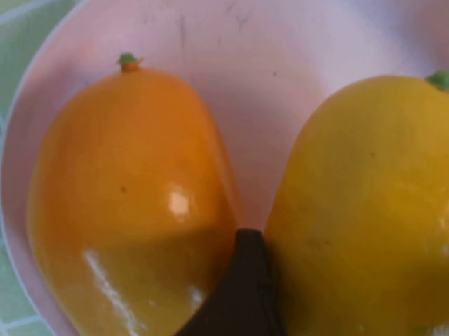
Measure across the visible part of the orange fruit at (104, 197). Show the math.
True span ≈ 5.8 cm
Edges: (29, 197), (232, 197)
Span in pixels = 232 - 29 = 203 px
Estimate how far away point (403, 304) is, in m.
0.085
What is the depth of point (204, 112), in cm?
12.3
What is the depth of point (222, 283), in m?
0.083
